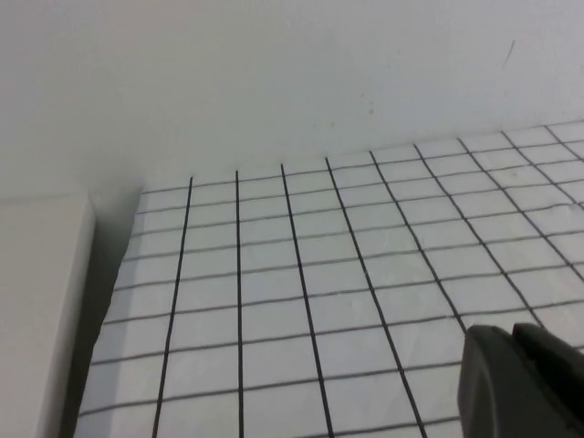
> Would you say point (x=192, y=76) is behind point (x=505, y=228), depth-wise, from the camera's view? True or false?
true
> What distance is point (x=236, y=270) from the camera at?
449 mm
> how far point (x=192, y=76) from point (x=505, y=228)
322 mm
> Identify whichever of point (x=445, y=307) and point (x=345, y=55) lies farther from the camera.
point (x=345, y=55)
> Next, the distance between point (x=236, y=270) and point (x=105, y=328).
109 mm
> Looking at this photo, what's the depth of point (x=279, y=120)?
584 mm
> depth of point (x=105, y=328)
404 mm
